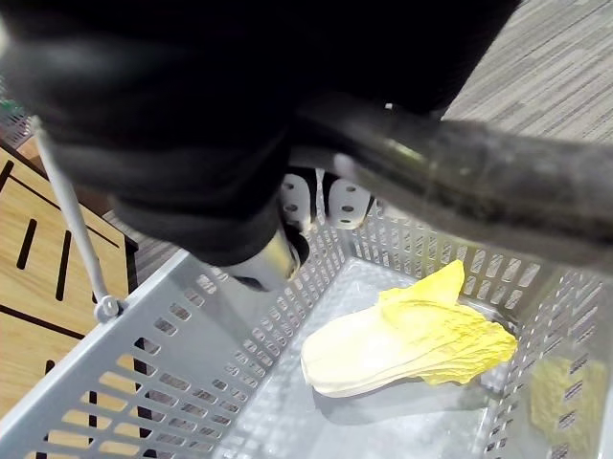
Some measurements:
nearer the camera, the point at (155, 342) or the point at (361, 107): point at (361, 107)
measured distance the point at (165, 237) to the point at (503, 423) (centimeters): 27.5
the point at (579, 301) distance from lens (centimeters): 17.6
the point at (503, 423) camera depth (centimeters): 21.7
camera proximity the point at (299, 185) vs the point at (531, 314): point at (299, 185)
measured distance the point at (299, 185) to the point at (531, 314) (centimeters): 27.0
